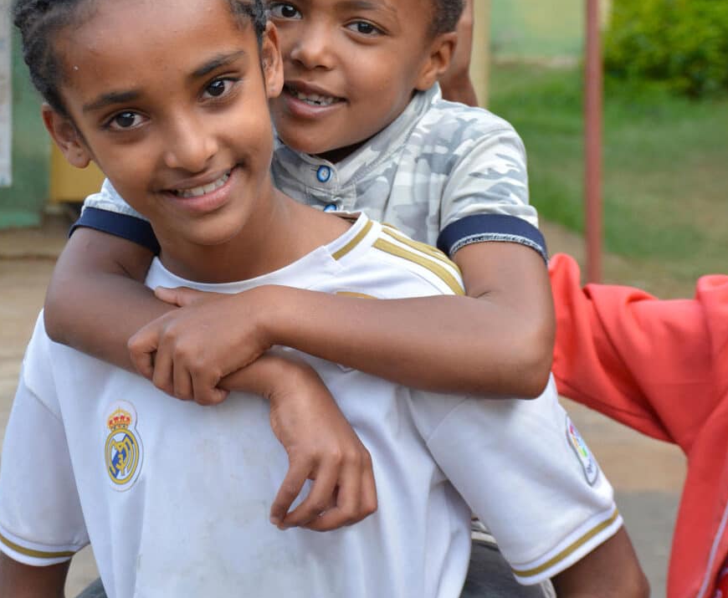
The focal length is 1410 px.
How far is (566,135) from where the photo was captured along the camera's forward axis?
1271 centimetres

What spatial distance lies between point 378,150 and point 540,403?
433mm

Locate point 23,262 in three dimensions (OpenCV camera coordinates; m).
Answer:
(-1.67, -0.18, 6.85)

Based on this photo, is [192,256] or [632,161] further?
[632,161]

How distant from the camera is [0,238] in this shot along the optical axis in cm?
713

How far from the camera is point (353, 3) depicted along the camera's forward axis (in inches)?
65.5

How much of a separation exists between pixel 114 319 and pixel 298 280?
0.63ft

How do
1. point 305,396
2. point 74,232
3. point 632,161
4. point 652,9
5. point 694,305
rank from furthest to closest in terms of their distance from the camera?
1. point 652,9
2. point 632,161
3. point 694,305
4. point 74,232
5. point 305,396

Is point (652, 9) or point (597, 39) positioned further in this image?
point (652, 9)

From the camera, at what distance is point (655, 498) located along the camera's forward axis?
4148 millimetres

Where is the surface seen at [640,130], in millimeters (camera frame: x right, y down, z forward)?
(2603, -1596, 13409)

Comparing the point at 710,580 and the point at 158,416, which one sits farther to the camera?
the point at 710,580

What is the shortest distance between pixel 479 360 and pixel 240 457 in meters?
0.25

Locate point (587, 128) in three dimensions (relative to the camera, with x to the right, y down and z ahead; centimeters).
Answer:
(95, -73, 606)

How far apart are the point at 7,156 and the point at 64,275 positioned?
559 centimetres

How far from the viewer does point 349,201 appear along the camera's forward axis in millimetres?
1691

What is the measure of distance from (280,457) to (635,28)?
15.5m

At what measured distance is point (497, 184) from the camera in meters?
1.62

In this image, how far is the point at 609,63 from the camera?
16.4 metres

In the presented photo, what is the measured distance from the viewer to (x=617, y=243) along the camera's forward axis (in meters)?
8.43

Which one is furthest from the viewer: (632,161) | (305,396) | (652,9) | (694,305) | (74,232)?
(652,9)

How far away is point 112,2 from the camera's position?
1.29 meters

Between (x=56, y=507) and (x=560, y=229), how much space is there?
7252 millimetres
